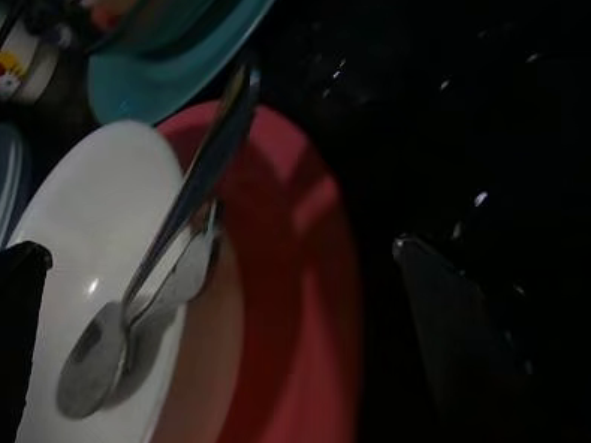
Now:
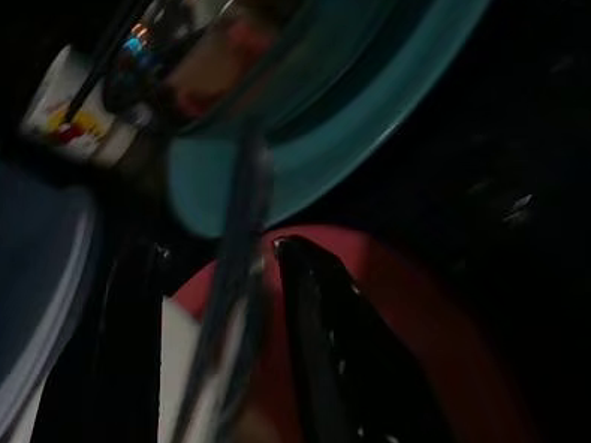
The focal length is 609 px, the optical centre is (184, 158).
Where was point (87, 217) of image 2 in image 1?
[15, 150]
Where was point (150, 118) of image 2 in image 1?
[71, 38]
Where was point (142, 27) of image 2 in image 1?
out of view
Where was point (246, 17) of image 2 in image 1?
out of view
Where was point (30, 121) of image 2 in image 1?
out of view
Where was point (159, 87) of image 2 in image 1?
[76, 10]
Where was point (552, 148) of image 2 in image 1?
[362, 27]
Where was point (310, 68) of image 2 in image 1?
out of view
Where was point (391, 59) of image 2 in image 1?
out of view
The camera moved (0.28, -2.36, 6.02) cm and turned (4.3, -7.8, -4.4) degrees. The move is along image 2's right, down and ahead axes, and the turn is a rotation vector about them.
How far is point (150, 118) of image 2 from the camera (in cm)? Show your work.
Match in image 1: (71, 38)
Lens distortion: small
Corrected for the turn = (71, 38) rotated by (-4.3, 7.8, 4.4) degrees = (163, 81)
Disparity in y = 81 - 118 = -37 px
Pixels from centre = 81 - 158 = -77 px
Depth = (focal length × move down - pixels from centre × move ahead) / disparity = (609 × (-2.36) - (-77) × 6.02) / (-37) = (-1437.24 - (-463.54)) / (-37) = -973.7 / (-37) = 26.3 cm
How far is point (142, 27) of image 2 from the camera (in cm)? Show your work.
Match in image 1: out of view, so can't triangulate
Depth ≈ 32.0 cm
